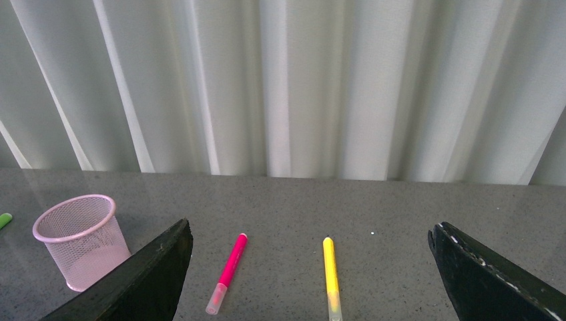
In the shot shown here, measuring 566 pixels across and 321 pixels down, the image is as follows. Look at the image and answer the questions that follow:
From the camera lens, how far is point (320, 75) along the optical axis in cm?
56.1

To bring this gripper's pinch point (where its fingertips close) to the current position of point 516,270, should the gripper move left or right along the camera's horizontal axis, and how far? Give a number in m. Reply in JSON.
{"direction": "right", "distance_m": 0.049}

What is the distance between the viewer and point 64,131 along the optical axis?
0.703 metres

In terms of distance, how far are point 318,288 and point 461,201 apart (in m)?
0.340

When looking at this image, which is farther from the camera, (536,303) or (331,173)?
(331,173)

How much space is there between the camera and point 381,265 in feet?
1.404

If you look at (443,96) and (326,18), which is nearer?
(326,18)

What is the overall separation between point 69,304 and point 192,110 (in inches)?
23.94

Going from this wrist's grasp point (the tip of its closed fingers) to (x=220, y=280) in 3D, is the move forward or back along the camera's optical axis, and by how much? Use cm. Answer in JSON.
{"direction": "forward", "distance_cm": 30.7}

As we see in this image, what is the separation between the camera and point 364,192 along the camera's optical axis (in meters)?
0.598

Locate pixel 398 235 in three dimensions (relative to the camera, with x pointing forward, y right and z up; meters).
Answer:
(0.485, 0.181, -0.113)

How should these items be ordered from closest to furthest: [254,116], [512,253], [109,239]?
[109,239] → [512,253] → [254,116]

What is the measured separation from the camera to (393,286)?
39.7cm

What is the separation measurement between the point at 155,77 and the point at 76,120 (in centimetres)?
19.2

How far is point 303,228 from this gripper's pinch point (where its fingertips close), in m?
0.414

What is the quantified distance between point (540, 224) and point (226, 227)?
20.48 inches

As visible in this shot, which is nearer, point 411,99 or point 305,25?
point 305,25

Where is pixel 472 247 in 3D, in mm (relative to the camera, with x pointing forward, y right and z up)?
(83, 51, -23)

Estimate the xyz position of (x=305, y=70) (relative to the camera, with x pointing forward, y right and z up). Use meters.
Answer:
(0.541, 0.038, 0.163)

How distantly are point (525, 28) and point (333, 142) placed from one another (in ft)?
1.226

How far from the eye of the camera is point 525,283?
7.0 centimetres

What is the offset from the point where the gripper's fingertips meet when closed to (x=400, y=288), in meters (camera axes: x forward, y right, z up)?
(0.293, 0.141, -0.137)

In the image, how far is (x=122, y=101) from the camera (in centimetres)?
58.3

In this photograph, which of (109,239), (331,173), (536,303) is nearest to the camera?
(536,303)

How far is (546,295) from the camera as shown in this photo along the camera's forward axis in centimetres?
6.7

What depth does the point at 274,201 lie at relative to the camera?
0.577 m

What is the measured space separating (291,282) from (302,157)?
0.934 feet
